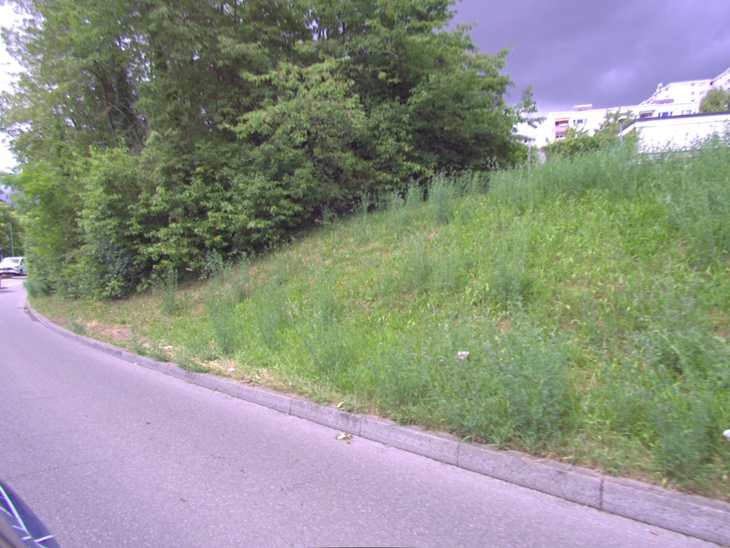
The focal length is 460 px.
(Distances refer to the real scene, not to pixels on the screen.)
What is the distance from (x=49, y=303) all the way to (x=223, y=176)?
11.5 metres

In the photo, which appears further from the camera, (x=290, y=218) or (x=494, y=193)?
(x=290, y=218)

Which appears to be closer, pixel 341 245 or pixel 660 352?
pixel 660 352

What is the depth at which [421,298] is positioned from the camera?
6.29m

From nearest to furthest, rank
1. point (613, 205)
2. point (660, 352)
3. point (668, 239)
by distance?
point (660, 352) → point (668, 239) → point (613, 205)

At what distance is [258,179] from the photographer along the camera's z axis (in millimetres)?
10285

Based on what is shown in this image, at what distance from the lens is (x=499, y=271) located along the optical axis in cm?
597

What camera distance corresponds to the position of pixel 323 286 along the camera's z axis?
8.02 metres

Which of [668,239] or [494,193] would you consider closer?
[668,239]

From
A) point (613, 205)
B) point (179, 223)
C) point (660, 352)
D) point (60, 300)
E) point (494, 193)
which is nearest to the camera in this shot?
point (660, 352)

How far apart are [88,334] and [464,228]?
8.67m

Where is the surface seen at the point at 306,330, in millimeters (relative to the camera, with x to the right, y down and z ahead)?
(-855, 804, 6694)

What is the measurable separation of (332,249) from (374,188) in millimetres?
2826

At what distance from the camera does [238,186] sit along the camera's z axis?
34.6 feet

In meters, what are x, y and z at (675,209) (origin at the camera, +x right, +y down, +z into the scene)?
(3.89, -0.79, 5.67)

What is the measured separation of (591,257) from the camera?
5530 mm

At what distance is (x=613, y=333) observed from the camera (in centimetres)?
427

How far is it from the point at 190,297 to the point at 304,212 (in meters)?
3.28

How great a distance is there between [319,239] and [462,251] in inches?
186

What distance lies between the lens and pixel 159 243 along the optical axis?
12857 millimetres

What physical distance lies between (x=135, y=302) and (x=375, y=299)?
25.6 ft

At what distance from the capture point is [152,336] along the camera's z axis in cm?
877

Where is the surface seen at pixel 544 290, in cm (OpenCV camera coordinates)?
(210, 19, 532)
